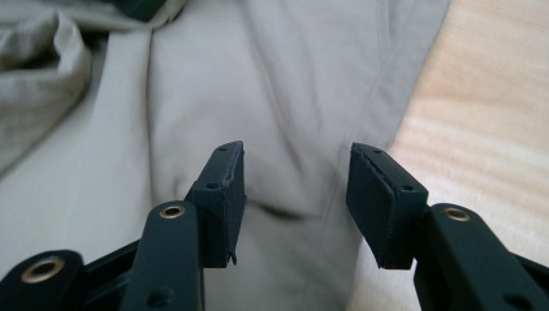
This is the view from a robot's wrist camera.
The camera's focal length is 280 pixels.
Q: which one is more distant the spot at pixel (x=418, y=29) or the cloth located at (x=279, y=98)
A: The spot at pixel (x=418, y=29) is the farther one.
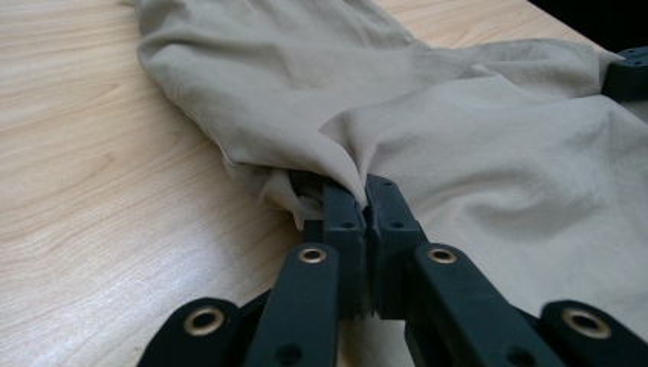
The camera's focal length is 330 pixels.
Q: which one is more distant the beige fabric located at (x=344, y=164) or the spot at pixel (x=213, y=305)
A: The beige fabric located at (x=344, y=164) is the farther one.
